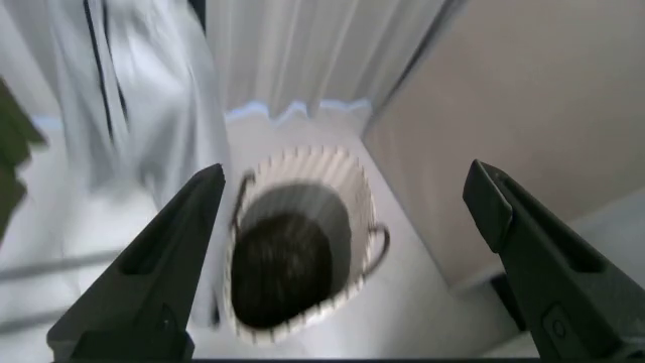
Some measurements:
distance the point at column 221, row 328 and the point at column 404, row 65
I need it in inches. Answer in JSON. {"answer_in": 52.6}
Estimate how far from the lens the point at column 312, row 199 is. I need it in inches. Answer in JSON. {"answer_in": 41.9}
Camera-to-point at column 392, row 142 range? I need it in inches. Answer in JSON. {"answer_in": 59.7}
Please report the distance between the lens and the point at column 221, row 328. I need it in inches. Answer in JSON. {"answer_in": 38.1}
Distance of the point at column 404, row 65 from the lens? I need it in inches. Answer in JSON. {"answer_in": 60.8}
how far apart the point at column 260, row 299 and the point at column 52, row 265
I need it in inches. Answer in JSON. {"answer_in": 24.0}
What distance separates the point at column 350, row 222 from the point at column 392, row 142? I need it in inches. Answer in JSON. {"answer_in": 26.5}
